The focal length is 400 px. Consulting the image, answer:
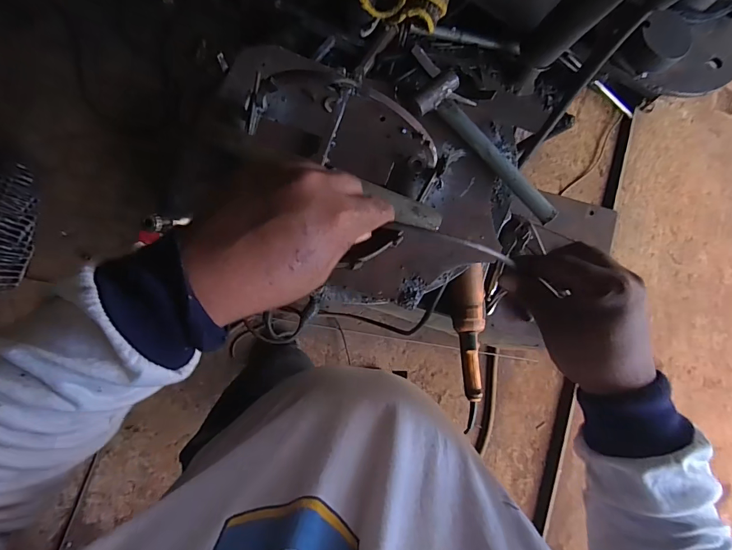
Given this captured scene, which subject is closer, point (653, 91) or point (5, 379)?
point (5, 379)

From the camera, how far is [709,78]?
0.549 metres

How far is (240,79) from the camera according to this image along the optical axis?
1.764 feet

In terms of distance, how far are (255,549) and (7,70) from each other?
6.404ft

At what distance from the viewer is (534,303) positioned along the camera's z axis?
1.019ft

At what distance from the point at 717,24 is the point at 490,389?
102.8cm

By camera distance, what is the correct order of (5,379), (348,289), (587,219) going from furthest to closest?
(587,219) > (348,289) > (5,379)

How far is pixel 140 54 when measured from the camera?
5.146 ft

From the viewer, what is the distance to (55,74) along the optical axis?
5.093 feet

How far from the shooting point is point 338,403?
0.307 m

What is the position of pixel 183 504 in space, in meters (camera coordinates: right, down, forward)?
(-0.089, 0.112, 0.195)

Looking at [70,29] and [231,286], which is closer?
[231,286]

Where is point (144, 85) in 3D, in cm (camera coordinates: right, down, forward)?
(-88.0, -75.1, 159.0)

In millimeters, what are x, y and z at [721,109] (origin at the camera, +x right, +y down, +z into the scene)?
(1430, -665, 1613)

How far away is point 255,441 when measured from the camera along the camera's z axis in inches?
9.97

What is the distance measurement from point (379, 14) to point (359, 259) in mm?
322

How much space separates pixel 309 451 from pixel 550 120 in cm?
52.1

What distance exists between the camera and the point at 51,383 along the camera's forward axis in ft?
0.632

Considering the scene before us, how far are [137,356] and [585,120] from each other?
1.716m

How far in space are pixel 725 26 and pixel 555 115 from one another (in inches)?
11.81

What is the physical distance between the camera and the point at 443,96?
53.6cm

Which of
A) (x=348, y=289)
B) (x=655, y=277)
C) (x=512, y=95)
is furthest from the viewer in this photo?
(x=655, y=277)

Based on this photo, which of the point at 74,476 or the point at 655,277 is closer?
the point at 74,476
